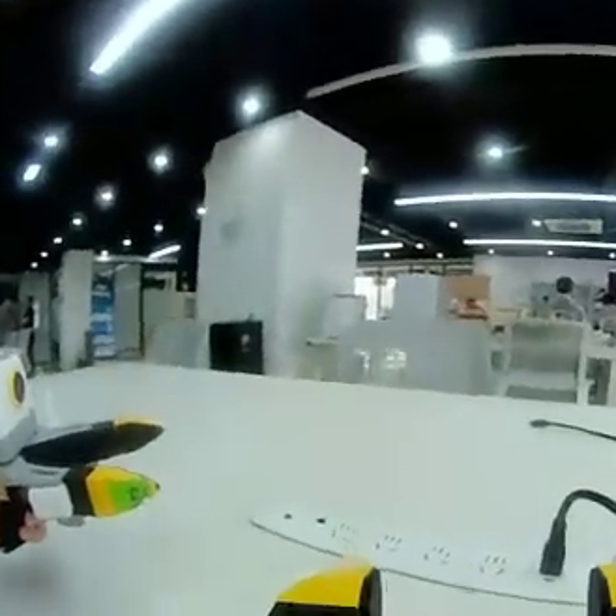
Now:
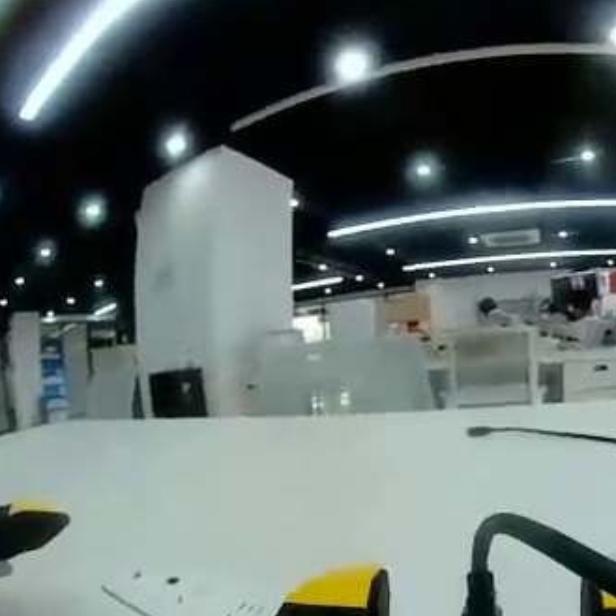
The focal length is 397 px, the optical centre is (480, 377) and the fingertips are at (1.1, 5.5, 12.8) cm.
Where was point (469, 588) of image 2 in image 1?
[552, 528]
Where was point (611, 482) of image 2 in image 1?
out of view
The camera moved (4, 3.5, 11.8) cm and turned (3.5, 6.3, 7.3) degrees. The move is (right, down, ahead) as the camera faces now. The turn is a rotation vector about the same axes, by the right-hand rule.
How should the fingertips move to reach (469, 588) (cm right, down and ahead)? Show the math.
In image 1: (552, 528)
Lens distortion: too large to triangulate
Depth ≈ 13.6 cm
Right of the camera ≈ -0.5 cm
Down from the camera ≈ 8.1 cm
Offset = (right, down, depth) − fingertips = (-0.5, 8.1, 13.6) − (1.1, 5.5, 12.8) = (-1.6, 2.6, 0.8) cm
Would closing now pinch that exact spot? no
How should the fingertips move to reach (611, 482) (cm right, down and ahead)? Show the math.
In image 1: out of view, so can't triangulate
Depth ≈ 33.2 cm
Right of the camera ≈ 11.6 cm
Down from the camera ≈ 9.4 cm
Offset = (right, down, depth) − fingertips = (11.6, 9.4, 33.2) − (1.1, 5.5, 12.8) = (10.5, 3.9, 20.4) cm
Would closing now pinch that exact spot? no
